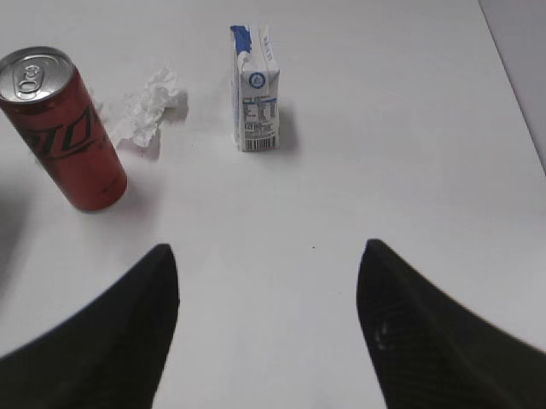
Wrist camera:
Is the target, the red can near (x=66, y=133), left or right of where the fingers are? Left
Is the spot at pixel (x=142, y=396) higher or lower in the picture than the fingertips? Lower
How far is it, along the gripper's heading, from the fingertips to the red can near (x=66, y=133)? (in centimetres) Approximately 19.0 cm
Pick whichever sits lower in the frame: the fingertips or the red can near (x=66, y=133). The fingertips
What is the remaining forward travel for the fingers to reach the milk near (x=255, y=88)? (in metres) Approximately 0.256 m
